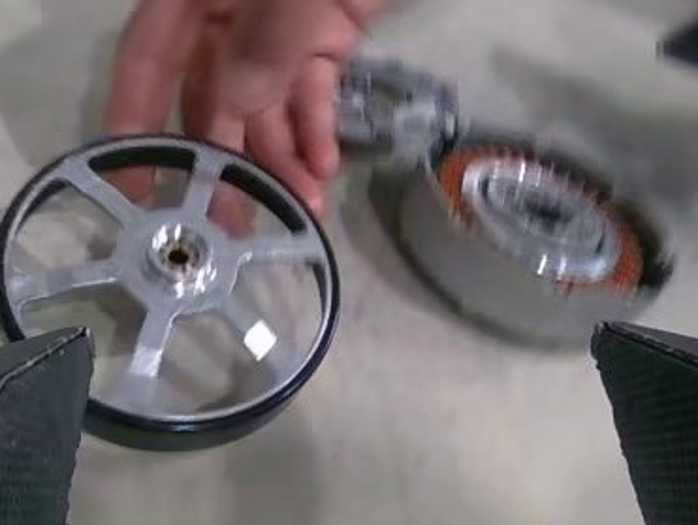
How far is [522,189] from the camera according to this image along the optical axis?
0.25 meters

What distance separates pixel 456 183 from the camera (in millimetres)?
240

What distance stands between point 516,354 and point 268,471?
0.314ft

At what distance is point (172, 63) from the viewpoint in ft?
0.69

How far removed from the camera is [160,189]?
19.4 centimetres

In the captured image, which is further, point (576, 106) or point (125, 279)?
point (576, 106)

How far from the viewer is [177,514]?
5.74 inches

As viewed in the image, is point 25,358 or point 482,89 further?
point 482,89

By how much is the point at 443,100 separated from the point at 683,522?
222 mm

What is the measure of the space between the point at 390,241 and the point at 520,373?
58 mm

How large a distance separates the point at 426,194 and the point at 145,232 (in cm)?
9.5

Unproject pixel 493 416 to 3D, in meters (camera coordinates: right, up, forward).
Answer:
(0.039, -0.042, 0.203)

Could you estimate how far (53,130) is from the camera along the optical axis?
0.730 ft

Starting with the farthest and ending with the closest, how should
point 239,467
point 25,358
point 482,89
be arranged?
point 482,89
point 239,467
point 25,358

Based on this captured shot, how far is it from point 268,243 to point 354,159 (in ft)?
0.30

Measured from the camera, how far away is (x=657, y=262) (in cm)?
24.3

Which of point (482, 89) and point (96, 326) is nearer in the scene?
point (96, 326)

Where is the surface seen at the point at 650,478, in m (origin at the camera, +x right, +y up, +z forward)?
(0.037, -0.027, 0.093)

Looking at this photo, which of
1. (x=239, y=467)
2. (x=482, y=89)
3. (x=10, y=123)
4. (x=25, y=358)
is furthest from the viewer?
(x=482, y=89)

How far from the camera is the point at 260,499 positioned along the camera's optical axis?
0.16 m

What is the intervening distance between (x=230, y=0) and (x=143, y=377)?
0.12 m

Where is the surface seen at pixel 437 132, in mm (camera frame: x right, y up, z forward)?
(31, 46, 267)

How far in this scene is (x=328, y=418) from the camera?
0.587 ft
